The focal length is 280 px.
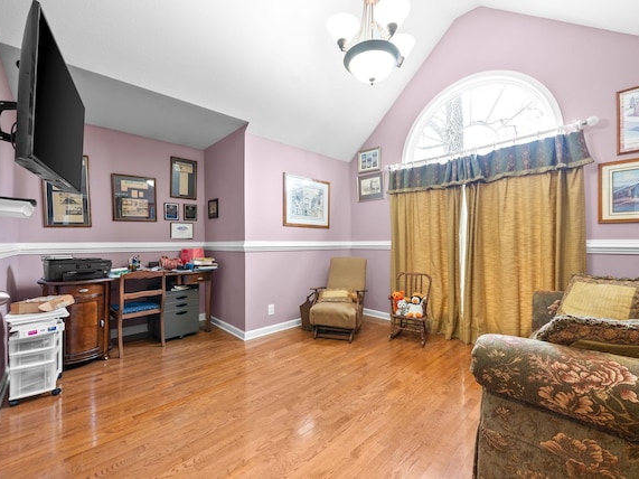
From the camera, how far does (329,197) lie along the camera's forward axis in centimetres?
392

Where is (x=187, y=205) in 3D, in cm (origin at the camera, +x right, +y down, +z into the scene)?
(-174, -46, 378)

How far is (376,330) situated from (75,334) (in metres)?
2.90

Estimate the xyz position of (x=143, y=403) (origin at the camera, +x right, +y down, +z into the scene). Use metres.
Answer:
(-1.19, 1.12, 1.96)

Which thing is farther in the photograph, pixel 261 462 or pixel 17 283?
pixel 17 283

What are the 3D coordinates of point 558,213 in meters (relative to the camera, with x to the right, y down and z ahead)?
(2.11, -0.23, 2.32)

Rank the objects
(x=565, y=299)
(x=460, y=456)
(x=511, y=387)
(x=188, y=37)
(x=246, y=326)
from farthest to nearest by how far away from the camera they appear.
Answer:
(x=246, y=326) > (x=188, y=37) > (x=565, y=299) > (x=460, y=456) > (x=511, y=387)

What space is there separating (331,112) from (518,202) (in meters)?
2.28

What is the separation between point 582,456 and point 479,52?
11.5ft

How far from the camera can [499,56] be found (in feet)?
9.07

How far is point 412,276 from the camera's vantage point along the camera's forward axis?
11.0 feet

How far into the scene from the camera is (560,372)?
0.86 metres

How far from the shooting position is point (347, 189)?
415cm

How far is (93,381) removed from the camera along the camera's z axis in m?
2.27

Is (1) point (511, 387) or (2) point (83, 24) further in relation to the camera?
(2) point (83, 24)

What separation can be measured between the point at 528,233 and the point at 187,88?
345 cm

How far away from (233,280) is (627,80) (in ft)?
13.4

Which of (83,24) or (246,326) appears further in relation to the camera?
(246,326)

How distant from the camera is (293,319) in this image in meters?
3.55

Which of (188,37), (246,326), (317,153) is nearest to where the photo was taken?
(188,37)

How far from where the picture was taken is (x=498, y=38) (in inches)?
109

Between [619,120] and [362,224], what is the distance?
2.73m

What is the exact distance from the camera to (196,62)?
2445 mm
